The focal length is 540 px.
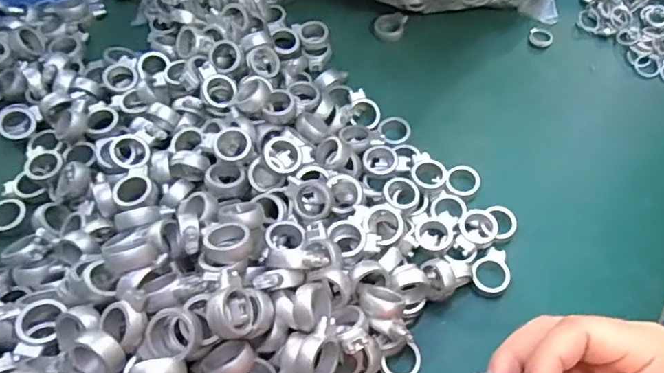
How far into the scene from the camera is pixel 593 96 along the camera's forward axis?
43.8 centimetres

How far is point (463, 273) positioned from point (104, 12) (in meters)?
0.40

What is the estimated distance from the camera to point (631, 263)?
1.192ft

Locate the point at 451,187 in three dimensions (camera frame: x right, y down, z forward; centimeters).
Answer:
(8.7, 0.1, 38.7)

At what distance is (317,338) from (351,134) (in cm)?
18.0

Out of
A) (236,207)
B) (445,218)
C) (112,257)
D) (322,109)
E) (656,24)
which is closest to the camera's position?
(112,257)

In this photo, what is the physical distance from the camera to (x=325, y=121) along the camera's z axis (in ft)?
1.36

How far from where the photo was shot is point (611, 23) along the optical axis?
46.9cm

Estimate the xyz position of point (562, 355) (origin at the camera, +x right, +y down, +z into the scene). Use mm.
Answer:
(102, 75, 229)

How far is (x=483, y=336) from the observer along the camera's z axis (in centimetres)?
34.3

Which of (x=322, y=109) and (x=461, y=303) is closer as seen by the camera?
(x=461, y=303)

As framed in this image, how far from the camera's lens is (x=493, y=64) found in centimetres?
46.5

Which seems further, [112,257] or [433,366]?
[433,366]

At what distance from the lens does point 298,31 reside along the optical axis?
46.4cm

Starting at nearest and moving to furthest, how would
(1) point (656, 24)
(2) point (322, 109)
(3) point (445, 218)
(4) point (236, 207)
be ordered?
(4) point (236, 207) < (3) point (445, 218) < (2) point (322, 109) < (1) point (656, 24)

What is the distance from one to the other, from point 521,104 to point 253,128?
8.67 inches

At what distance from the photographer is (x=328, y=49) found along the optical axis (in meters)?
0.47

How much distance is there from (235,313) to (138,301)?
49mm

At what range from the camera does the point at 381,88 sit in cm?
46.0

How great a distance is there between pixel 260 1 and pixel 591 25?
29.5 cm

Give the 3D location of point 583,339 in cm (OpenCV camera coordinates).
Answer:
(11.2, 6.8, 23.0)

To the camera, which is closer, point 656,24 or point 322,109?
point 322,109

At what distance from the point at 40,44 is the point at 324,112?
0.817ft
